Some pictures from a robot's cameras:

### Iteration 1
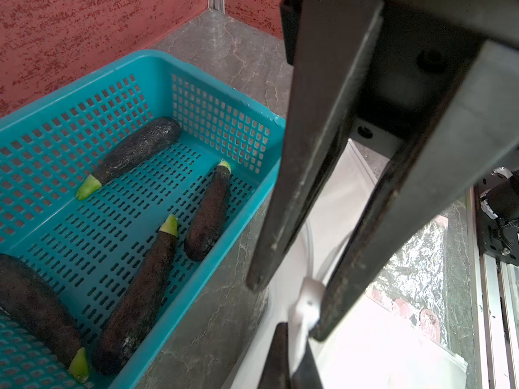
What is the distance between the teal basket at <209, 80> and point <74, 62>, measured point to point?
Approx. 0.270 meters.
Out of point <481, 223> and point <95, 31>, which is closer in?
Point <481, 223>.
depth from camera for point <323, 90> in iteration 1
Approx. 0.064 meters.
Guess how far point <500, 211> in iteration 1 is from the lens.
Approx. 0.369 meters.

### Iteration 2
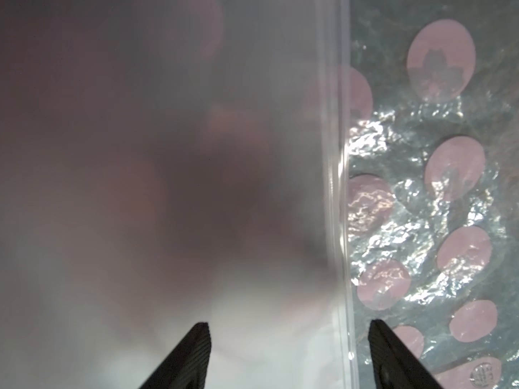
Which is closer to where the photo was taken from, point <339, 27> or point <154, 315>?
Point <339, 27>.
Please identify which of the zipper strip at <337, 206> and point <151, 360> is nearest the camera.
The zipper strip at <337, 206>.

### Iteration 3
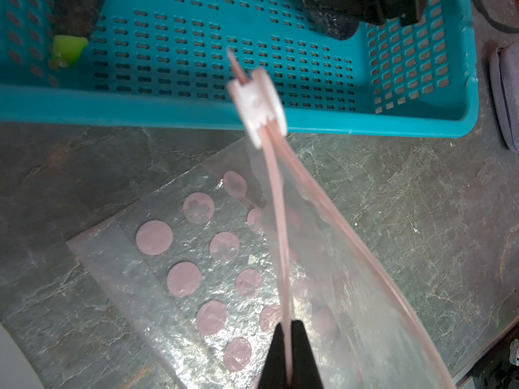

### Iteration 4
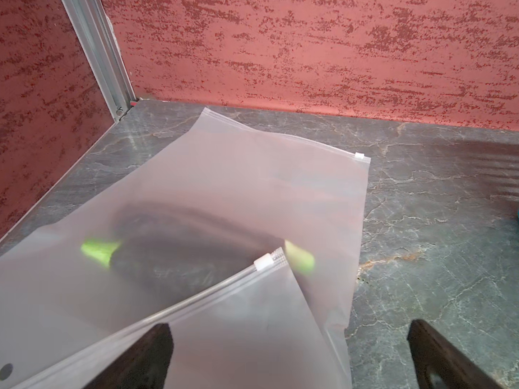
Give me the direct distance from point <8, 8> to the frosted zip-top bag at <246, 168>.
Approx. 0.292 meters.
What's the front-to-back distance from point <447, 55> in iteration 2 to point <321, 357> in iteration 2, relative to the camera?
Approx. 0.041 meters.
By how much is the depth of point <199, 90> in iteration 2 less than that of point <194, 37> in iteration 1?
0.503 meters.
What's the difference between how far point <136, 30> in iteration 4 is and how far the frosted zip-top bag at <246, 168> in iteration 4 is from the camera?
Approx. 0.097 meters.
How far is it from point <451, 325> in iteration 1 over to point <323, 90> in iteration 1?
Approx. 0.400 meters.
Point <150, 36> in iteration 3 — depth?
Approx. 0.221 meters.
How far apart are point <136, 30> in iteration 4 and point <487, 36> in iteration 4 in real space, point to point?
Approx. 0.518 meters.
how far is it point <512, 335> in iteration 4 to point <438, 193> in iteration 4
Approx. 0.148 meters.
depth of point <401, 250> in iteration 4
Approx. 0.216 meters.
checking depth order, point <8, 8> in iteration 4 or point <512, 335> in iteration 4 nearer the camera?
Point <512, 335> in iteration 4.
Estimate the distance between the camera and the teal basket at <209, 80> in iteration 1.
Approx. 0.351 meters.
